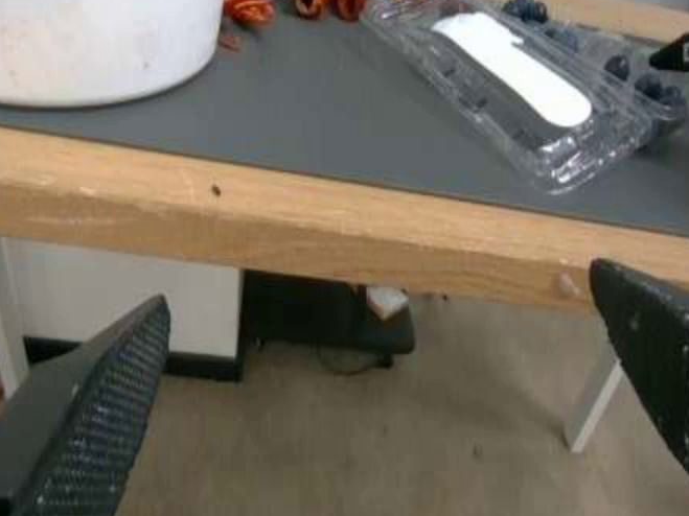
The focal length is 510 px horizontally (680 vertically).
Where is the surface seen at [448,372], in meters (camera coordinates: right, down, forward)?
(0.263, 0.221, 1.321)

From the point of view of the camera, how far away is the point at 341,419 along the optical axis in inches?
45.44

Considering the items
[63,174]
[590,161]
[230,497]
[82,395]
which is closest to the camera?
[82,395]

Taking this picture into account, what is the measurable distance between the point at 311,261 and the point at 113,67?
123 mm

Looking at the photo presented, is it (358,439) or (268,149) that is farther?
(358,439)

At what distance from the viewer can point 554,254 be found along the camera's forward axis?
0.795 feet

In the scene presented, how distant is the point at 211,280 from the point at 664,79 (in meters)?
0.86

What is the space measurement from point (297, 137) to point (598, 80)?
0.21 metres

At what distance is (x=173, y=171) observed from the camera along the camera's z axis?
234mm

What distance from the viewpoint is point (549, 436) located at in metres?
1.24

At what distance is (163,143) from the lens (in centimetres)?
24.6

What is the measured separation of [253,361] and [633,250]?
104.2cm

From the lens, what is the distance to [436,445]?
115.6 centimetres

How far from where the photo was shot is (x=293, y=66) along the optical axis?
1.137ft

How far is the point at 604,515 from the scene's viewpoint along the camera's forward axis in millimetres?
1115

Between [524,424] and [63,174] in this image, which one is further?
[524,424]

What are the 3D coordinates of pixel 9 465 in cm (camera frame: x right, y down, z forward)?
(-4.9, 2.3, 7.3)
